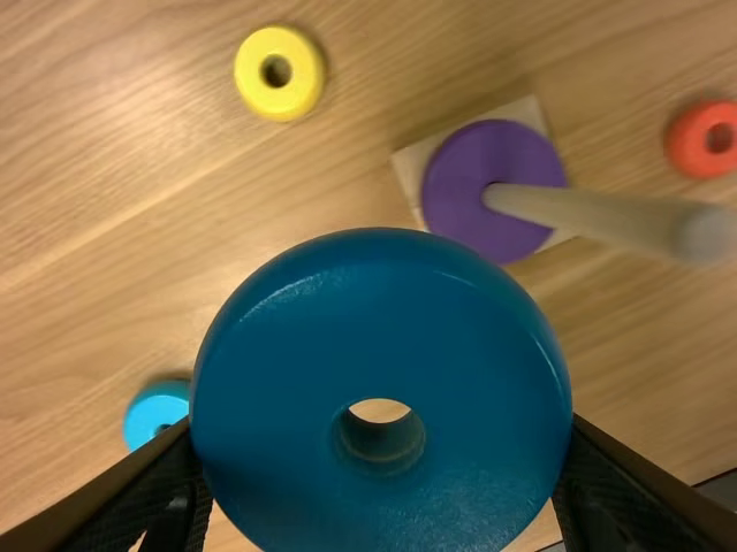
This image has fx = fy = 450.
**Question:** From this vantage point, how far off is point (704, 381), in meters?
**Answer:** around 0.302 meters

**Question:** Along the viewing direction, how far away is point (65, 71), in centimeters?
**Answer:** around 25.2 centimeters

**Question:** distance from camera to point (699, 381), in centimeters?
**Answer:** around 30.2 centimeters

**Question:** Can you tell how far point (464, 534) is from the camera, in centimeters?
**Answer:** around 7.8 centimeters

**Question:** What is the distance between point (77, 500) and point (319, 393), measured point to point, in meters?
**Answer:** around 0.035 meters

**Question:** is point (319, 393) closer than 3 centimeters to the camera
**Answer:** no

